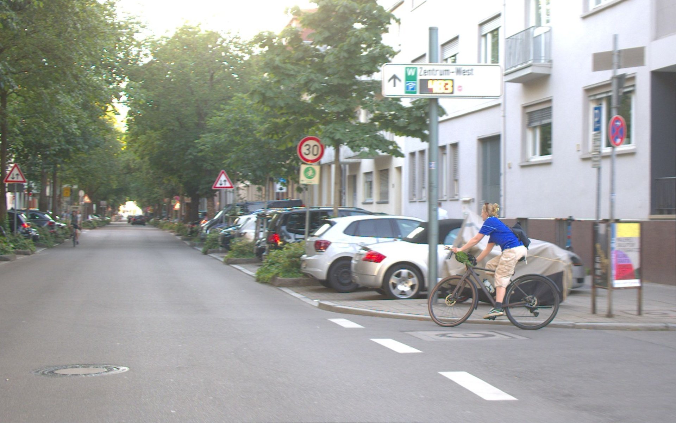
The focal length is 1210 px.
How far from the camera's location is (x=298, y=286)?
24.3 metres

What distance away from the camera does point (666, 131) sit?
2282 centimetres

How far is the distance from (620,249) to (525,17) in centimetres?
1607

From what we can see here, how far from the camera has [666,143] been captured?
74.9 feet

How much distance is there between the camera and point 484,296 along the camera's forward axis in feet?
50.5

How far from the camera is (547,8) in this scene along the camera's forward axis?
98.5 feet

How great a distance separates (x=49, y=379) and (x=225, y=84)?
5035 cm

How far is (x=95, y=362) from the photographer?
1176 cm

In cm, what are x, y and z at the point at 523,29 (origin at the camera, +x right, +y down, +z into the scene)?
(485, -456, 3120)

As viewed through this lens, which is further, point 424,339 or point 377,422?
point 424,339

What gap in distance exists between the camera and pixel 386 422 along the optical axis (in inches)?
336

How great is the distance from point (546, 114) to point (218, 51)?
140 ft

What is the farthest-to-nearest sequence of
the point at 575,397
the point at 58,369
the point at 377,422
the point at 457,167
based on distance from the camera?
1. the point at 457,167
2. the point at 58,369
3. the point at 575,397
4. the point at 377,422

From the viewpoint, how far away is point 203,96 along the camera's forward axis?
5786cm

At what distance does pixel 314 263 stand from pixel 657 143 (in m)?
6.96

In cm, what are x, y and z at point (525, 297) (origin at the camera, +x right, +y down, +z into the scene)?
(237, 112, 1505)

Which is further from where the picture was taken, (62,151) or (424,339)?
(62,151)

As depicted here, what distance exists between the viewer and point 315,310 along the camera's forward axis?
63.0ft

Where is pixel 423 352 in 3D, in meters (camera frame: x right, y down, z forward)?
(0.92, 1.51, 12.59)

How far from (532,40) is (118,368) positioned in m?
19.9

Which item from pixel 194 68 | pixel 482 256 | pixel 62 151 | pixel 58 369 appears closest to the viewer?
pixel 58 369

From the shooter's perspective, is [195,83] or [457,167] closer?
[457,167]

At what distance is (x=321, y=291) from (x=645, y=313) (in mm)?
8003
